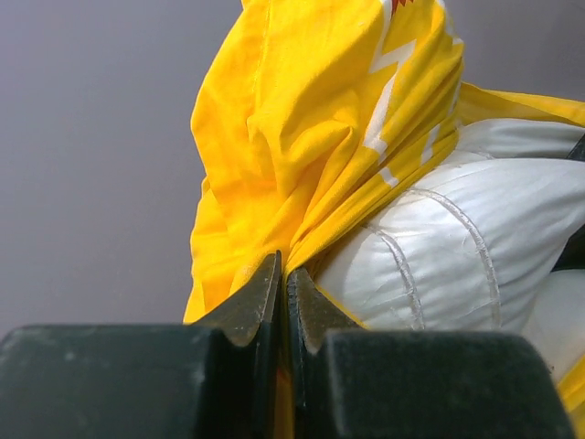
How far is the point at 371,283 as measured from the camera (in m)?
0.150

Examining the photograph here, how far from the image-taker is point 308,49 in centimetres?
15.3

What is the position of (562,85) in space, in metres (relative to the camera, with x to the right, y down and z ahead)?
(0.470, -0.231, 0.601)

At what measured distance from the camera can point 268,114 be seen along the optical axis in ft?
0.485

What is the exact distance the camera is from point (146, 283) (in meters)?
0.636

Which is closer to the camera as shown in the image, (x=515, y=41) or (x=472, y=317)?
(x=472, y=317)

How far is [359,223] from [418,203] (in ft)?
0.097

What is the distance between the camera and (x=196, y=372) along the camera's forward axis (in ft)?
0.103

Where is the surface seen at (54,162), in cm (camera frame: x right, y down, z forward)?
(-34.1, -8.8, 52.2)

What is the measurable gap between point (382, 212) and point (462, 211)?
35 mm

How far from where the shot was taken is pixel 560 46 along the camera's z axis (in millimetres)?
552

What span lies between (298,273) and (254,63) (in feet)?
0.339

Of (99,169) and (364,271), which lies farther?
(99,169)

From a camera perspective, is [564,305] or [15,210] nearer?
[564,305]

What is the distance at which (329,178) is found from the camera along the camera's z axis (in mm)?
147

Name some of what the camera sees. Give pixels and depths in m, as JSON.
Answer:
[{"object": "pillow", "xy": [457, 238], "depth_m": 0.155}]

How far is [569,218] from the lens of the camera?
16.4 centimetres

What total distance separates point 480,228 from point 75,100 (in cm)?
57.7
